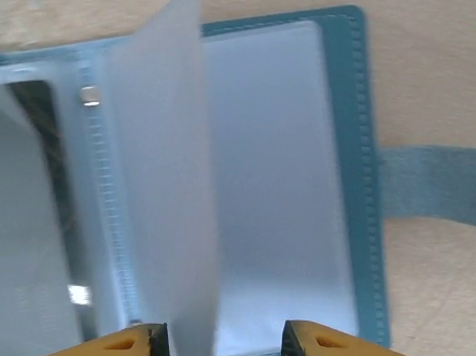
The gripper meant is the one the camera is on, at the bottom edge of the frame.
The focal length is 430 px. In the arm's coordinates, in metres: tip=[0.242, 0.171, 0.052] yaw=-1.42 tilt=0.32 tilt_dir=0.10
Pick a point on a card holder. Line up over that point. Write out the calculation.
Card holder: pixel (291, 171)
Going straight down, the gripper lands at: (225, 278)
Offset right in the picture ≈ 0.019 m
Offset up in the picture ≈ 0.033 m
Picture right, in the arm's axes = (cos(yaw), sin(yaw)) = (cos(-1.42), sin(-1.42)) = (0.150, -0.989)
Picture up, in the arm's axes = (-sin(yaw), cos(yaw)) = (0.989, 0.150)
Move = offset right × picture right + offset up × picture up = 0.019 × (0.150, -0.989) + 0.033 × (0.989, 0.150) = (0.035, -0.014) m
Target = tip + move = (0.242, 0.171) + (0.035, -0.014) = (0.277, 0.157) m
Length of the move = √(0.035² + (-0.014)²) = 0.038 m
Already lined up (within 0.02 m)? 0.038 ≥ 0.02, so no
